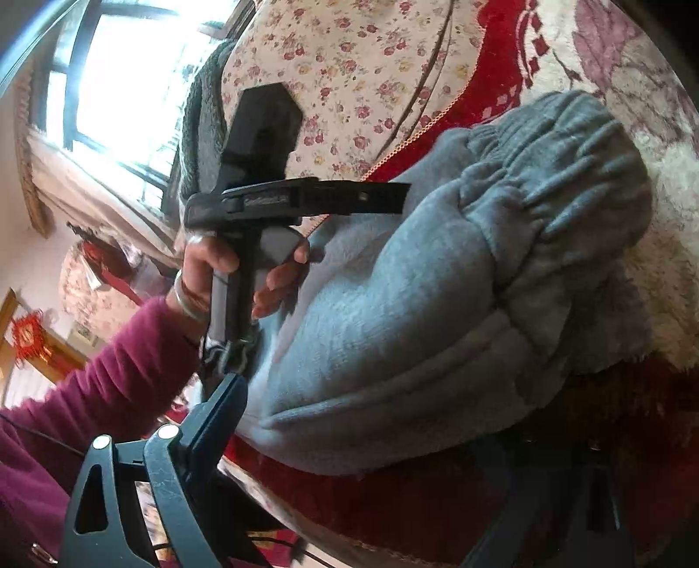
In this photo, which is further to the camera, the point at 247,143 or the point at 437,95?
the point at 437,95

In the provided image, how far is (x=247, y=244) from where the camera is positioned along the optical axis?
189 mm

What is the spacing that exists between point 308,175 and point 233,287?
0.428 m

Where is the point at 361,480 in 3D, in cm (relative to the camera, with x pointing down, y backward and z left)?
(11.1, -13.9, -1.0)

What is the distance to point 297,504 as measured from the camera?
0.572 feet

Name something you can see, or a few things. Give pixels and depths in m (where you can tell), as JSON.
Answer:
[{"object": "flowered bedspread", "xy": [358, 74], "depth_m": 0.370}, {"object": "gathered waistband", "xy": [564, 175]}, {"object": "red-bordered blanket", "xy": [503, 70]}]

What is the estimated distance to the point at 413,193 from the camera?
5.80 inches

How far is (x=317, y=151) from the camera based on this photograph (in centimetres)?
49.7

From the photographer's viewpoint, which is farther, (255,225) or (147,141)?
(147,141)

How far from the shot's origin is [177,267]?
1.189 metres

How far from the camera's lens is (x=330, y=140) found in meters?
0.468

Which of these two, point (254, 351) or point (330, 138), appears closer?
point (254, 351)

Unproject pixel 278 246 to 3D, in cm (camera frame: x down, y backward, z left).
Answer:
(-4.4, -21.0, 5.4)

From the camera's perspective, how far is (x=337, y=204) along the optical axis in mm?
142

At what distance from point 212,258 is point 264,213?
6.9 cm

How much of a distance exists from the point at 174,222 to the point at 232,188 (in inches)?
51.31

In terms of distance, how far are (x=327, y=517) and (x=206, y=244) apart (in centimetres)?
22.0

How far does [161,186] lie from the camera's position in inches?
47.09
